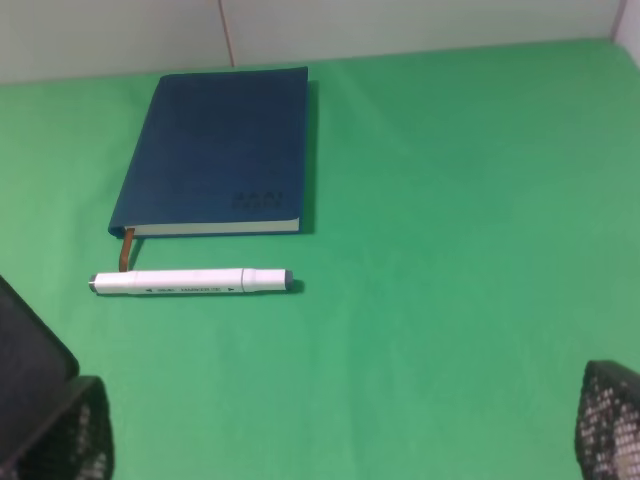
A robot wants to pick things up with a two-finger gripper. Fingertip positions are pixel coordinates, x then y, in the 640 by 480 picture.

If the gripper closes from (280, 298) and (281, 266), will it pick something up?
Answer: No

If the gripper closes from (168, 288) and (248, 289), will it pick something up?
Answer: No

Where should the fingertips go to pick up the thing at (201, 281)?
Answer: [[207, 322], [208, 258]]

